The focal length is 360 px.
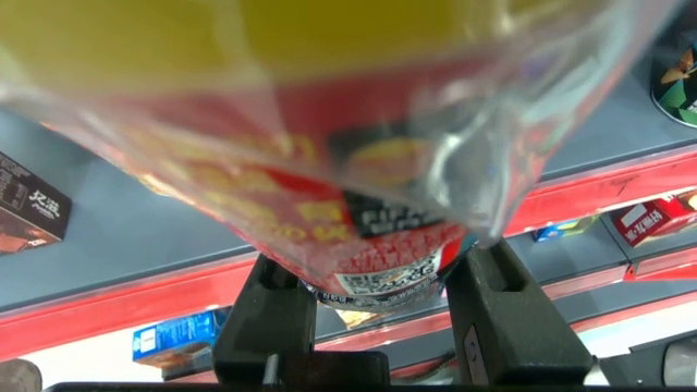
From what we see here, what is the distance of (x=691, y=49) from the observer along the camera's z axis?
0.981 feet

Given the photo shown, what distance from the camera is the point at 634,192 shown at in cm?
30.6

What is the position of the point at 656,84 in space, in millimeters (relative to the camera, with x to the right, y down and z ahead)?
(287, -108, 326)

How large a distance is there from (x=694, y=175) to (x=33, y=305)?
1.844 ft

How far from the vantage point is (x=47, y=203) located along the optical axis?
29.5 cm

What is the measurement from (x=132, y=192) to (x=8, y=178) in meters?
0.084

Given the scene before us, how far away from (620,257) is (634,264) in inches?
1.02

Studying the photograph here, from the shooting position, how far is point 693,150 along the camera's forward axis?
29.7 cm

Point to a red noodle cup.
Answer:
(359, 207)

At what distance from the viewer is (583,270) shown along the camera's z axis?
65.3 cm

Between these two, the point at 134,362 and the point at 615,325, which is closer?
the point at 134,362

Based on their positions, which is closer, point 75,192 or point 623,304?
point 75,192

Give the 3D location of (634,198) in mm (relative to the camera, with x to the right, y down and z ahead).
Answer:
(253, -1, 309)

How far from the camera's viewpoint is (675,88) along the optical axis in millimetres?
306

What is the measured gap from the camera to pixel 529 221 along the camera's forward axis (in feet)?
0.997

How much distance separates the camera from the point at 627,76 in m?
0.337

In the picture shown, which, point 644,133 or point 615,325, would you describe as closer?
point 644,133

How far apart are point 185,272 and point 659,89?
0.445 metres
